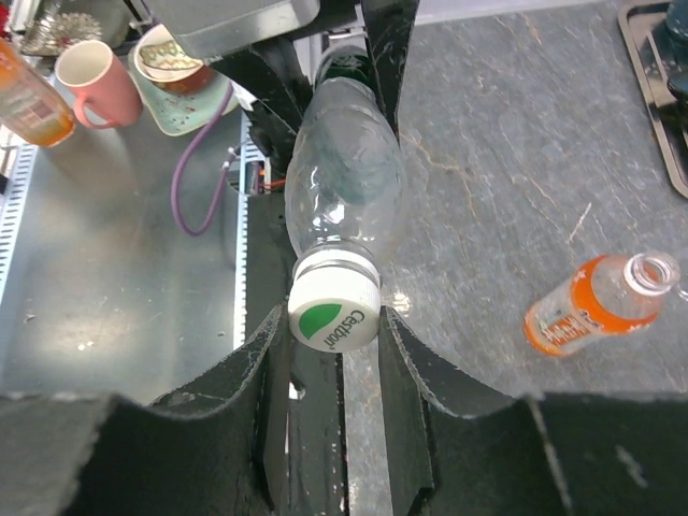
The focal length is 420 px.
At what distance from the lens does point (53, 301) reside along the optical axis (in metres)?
0.569

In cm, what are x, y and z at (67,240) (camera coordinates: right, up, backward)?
(-39.8, 2.7, -60.2)

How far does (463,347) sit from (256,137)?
0.345m

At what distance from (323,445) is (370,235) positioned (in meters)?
0.383

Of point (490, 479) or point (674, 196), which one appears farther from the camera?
point (674, 196)

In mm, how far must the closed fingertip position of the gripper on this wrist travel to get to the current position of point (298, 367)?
376

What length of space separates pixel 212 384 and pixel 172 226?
0.557m

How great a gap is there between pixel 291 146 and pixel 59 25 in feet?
1.933

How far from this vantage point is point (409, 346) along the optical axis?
0.342 feet

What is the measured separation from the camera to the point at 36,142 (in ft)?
2.111

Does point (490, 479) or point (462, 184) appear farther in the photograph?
point (462, 184)

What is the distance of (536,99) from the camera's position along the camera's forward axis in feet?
1.980

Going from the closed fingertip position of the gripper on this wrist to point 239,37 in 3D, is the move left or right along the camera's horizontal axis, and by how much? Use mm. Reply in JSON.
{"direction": "left", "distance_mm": 26}

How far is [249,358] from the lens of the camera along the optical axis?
0.097m

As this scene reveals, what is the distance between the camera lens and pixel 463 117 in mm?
606

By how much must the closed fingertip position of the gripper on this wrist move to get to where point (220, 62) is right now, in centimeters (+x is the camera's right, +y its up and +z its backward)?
(-4.5, 9.7, -1.4)

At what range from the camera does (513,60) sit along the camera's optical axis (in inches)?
24.92

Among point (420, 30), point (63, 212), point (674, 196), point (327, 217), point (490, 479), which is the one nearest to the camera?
point (490, 479)

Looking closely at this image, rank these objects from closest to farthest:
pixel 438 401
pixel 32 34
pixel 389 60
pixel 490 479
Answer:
pixel 490 479 → pixel 438 401 → pixel 389 60 → pixel 32 34

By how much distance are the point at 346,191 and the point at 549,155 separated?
510 mm

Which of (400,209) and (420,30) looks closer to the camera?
(400,209)

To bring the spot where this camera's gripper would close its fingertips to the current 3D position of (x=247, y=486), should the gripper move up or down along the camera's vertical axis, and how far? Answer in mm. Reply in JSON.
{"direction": "down", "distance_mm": 17}

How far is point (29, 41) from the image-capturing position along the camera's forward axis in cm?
73.5

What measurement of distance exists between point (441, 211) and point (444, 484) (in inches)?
20.46

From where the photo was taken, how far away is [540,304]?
44.4 cm

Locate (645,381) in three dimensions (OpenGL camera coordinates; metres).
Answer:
(0.336, -0.135, -0.460)

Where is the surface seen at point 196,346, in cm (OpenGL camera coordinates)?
(-18.4, -11.0, -52.7)
